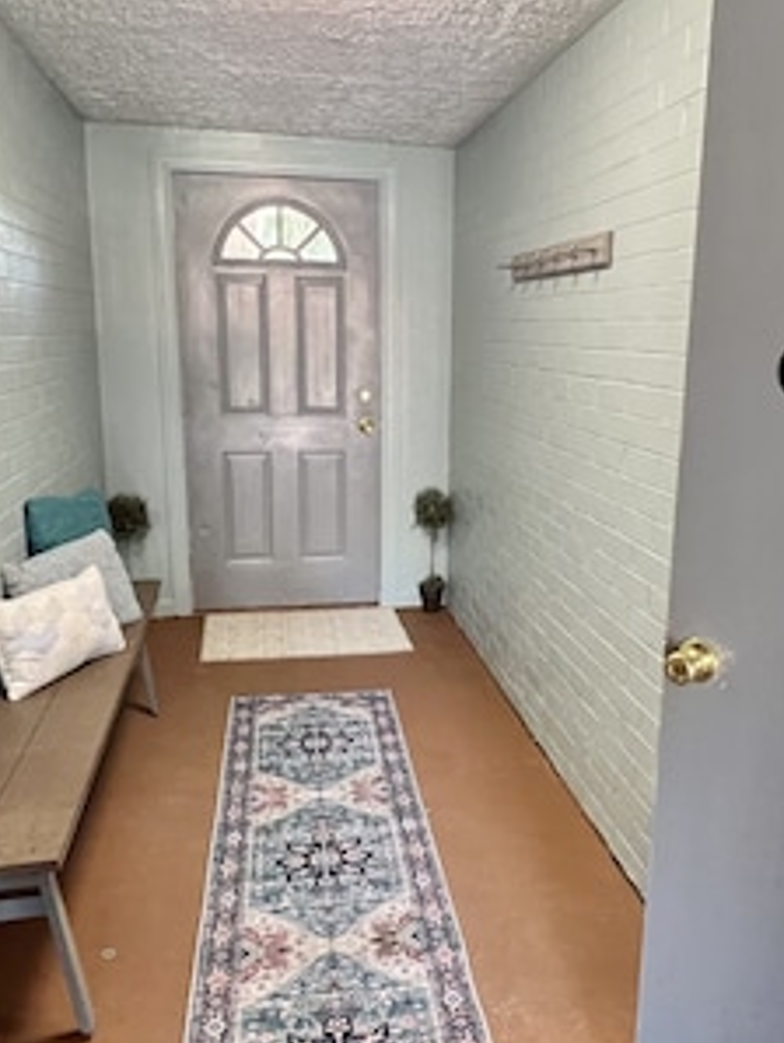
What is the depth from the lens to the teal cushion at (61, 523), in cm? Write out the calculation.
Edges: (23, 528), (107, 507)
True size across the view ≈ 27.5 cm
Apparent size = √((107 - 23)² + (528 - 507)²) = 87 px
Focal length ≈ 860 px
Depth = focal length · true size / apparent size = 860 · 27.5 / 87 = 271.8 cm
